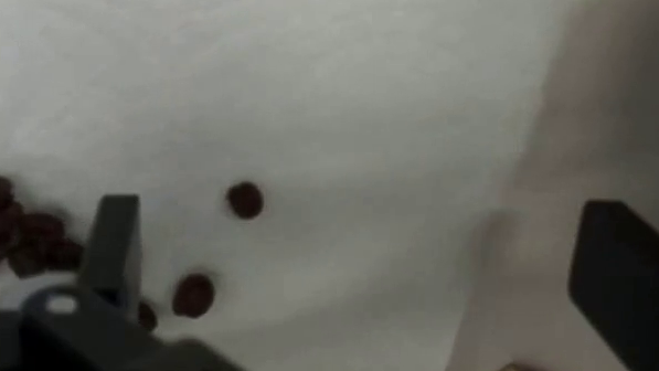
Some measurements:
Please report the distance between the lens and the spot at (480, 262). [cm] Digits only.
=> 20.7
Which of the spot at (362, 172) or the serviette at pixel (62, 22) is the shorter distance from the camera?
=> serviette at pixel (62, 22)
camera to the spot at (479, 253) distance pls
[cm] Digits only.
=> 20.6
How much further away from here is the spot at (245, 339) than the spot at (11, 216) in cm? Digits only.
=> 3.5
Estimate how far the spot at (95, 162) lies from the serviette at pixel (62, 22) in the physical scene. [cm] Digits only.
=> 3.2
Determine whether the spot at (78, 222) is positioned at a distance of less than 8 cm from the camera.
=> No.
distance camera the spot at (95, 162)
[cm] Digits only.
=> 17.1
